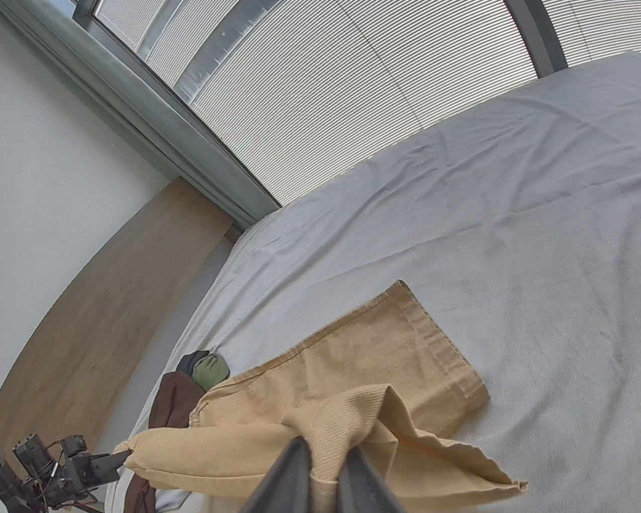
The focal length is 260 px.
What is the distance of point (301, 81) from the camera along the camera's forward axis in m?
1.007

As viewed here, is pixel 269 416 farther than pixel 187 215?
No

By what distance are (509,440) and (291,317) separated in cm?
44.5

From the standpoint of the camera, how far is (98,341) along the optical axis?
2.458ft

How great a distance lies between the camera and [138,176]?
1178 millimetres

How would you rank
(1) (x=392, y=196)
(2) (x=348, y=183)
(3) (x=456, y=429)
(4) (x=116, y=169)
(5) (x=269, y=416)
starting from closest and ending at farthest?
(3) (x=456, y=429) < (5) (x=269, y=416) < (1) (x=392, y=196) < (2) (x=348, y=183) < (4) (x=116, y=169)

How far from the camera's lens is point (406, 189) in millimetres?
620

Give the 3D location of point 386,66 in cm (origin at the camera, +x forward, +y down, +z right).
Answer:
(89.5, -73.7, 24.8)

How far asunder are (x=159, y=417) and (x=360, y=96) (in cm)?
127.9

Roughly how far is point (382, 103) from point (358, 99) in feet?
0.315

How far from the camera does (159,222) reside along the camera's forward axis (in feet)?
3.691

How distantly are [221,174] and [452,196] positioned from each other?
3.563 ft

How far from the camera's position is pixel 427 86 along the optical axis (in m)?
0.898

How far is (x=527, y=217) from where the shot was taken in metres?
0.328

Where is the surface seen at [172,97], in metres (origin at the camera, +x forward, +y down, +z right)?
(1.129, -0.826, -0.729)

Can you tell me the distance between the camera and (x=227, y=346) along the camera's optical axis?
0.643 metres

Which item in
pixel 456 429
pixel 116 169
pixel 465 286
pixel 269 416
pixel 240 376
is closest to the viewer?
pixel 456 429

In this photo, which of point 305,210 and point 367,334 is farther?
point 305,210

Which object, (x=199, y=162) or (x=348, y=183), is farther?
(x=199, y=162)

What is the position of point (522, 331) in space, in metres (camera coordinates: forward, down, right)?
(0.230, 0.072, 0.218)

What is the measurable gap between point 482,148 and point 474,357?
0.520 meters

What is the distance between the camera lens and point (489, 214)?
386 mm

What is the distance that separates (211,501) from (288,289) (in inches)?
18.95
